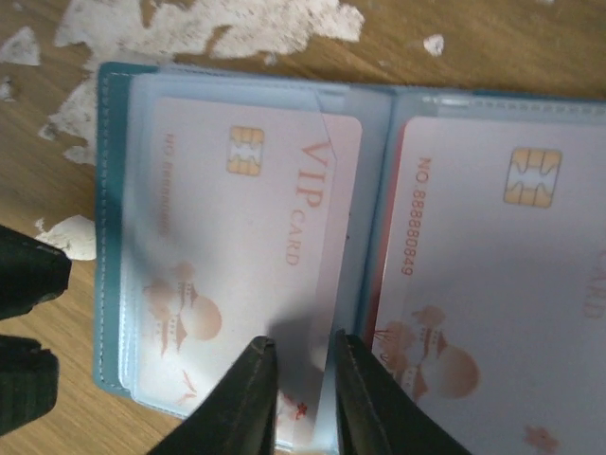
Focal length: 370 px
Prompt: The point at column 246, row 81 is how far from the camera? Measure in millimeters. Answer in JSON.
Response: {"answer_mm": 89}

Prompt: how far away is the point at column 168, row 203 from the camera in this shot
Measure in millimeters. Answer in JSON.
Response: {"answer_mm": 99}

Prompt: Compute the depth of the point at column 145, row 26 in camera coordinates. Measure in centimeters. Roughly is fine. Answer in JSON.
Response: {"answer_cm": 11}

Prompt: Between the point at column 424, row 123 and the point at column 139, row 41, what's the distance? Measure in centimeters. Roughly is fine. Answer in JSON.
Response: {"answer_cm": 9}

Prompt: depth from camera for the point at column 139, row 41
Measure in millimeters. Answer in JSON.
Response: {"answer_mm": 108}

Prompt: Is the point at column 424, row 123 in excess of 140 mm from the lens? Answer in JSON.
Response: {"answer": false}

